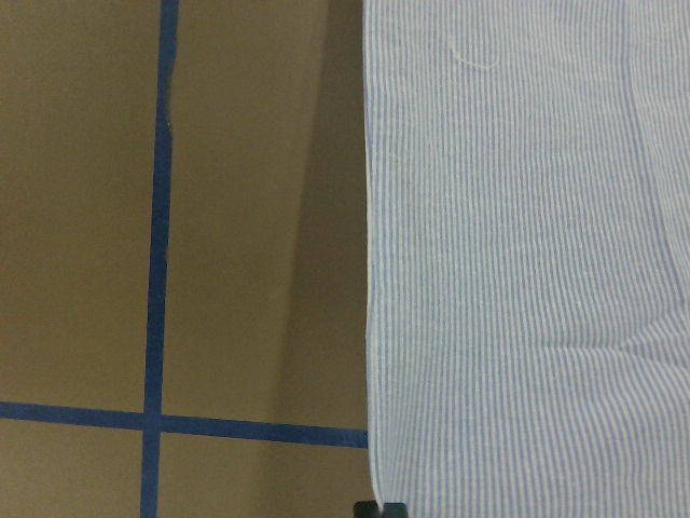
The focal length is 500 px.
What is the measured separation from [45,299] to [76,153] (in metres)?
0.081

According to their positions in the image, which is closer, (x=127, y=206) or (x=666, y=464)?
(x=666, y=464)

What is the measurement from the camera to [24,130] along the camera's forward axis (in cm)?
27.2

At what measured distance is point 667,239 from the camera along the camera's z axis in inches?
9.68

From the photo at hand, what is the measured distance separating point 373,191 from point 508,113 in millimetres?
80

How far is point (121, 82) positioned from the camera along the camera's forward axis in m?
0.268

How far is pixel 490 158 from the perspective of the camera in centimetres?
25.2

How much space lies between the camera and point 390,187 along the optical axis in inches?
9.55

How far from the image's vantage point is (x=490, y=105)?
0.250 metres

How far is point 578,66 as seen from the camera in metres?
0.251

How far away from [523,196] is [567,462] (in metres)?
0.127

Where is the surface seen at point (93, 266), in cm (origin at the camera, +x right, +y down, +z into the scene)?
(-13.7, 0.2, 27.3)

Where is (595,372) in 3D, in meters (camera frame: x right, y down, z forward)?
(0.121, 0.054, 0.243)

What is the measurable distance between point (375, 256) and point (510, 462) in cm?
11.0

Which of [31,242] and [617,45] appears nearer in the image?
[617,45]

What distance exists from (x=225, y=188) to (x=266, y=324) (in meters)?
0.076

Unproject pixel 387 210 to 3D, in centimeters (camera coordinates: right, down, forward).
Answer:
(2.0, -2.4, 24.0)

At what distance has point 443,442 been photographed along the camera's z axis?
0.710ft

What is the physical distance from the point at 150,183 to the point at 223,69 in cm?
7.2

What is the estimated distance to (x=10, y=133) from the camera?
0.272m
